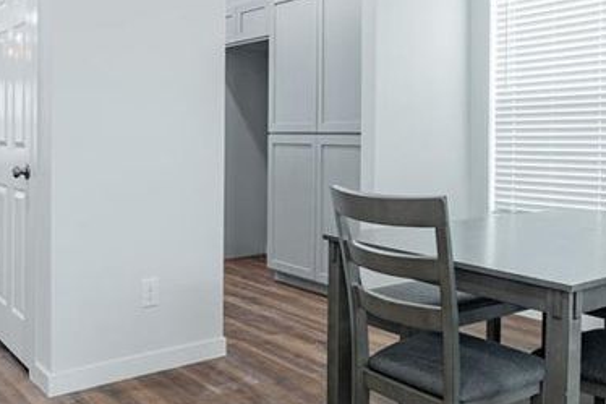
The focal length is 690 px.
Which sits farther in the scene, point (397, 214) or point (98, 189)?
point (98, 189)

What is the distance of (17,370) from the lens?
331cm

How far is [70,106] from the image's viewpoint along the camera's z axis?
9.64 ft

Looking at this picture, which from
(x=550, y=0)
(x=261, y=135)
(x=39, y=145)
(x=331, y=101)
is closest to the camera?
(x=39, y=145)

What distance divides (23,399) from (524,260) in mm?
2161

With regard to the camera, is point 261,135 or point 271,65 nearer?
point 271,65

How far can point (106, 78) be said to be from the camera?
3.03 metres

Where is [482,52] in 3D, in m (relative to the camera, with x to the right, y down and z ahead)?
(1.17, -0.98, 4.42)

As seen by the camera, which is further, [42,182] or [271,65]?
[271,65]

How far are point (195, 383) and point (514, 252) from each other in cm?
169

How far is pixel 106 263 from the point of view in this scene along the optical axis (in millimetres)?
3115

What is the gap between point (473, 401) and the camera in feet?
5.92

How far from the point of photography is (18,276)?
3.34m

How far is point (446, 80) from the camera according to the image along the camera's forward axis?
4.40 meters

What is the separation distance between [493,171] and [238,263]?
2.46 metres

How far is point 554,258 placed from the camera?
1.99m

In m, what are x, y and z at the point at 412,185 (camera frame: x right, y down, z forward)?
(0.67, -0.11, 4.26)

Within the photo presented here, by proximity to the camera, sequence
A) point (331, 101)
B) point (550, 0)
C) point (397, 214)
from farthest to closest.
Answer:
1. point (331, 101)
2. point (550, 0)
3. point (397, 214)

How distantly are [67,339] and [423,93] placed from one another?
2.51 m

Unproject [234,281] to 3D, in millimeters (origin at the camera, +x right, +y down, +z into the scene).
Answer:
(-517, 577, 5250)

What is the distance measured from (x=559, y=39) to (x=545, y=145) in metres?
0.64

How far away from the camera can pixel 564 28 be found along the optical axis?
4.02 metres

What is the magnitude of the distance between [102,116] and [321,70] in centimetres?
218
